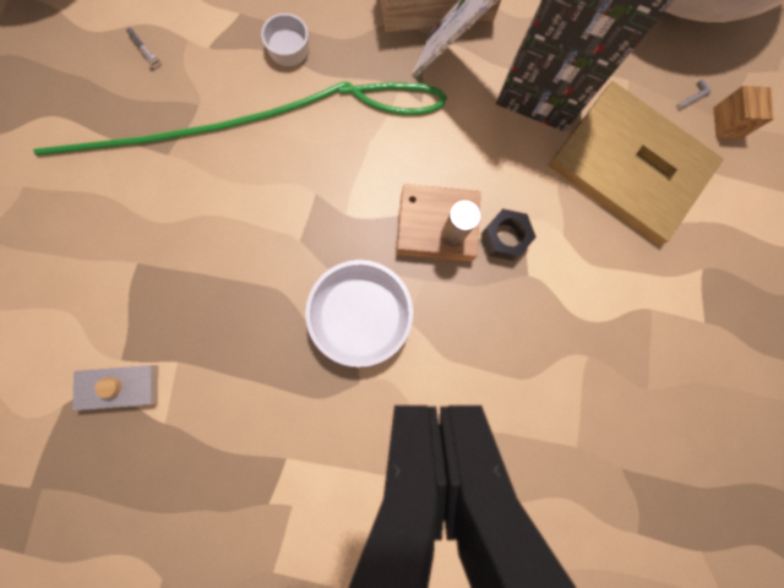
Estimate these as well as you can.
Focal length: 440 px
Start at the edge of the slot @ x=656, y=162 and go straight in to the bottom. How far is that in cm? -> 1.3
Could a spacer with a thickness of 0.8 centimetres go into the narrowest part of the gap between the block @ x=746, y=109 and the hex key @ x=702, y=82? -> Yes.
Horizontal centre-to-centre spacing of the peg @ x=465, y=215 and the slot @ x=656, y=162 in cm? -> 20.2
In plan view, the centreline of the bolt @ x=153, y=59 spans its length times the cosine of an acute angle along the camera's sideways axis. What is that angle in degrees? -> 51
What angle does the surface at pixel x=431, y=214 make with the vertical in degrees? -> 90
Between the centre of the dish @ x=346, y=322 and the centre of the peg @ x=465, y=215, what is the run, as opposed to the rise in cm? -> 10.4
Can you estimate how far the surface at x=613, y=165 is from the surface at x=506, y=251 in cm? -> 13.2
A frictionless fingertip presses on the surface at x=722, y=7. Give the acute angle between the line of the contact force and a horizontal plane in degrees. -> 9
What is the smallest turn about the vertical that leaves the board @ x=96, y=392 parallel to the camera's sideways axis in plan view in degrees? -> 4
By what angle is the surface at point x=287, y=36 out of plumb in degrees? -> 90
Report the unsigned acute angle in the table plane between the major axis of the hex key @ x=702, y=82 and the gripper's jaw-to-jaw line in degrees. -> 30
